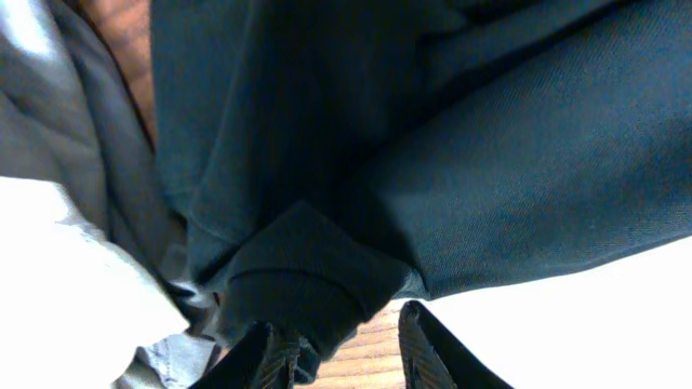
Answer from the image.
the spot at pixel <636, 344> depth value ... 15 centimeters.
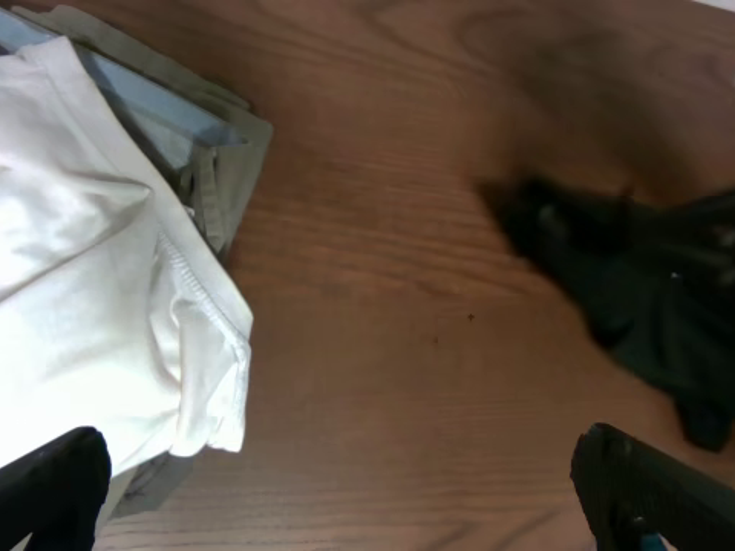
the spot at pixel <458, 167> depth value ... 44 centimeters.
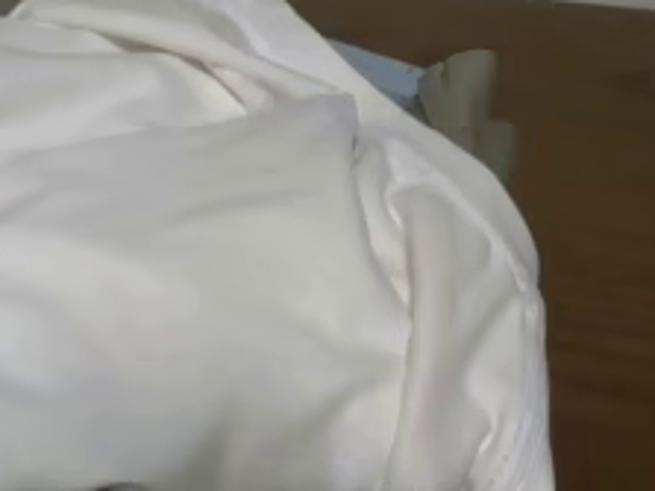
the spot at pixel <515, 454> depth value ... 22 centimeters.
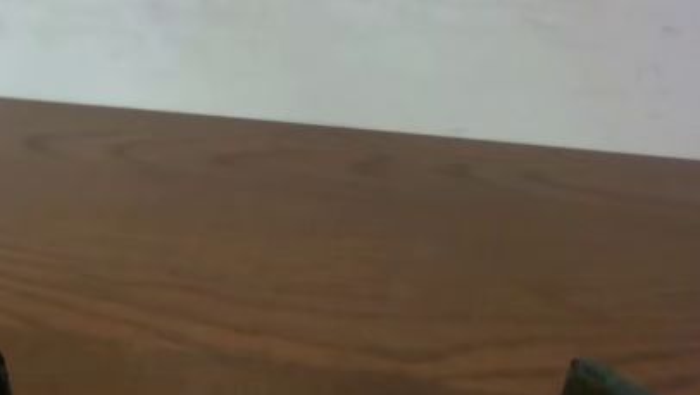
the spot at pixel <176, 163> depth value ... 52 centimeters.
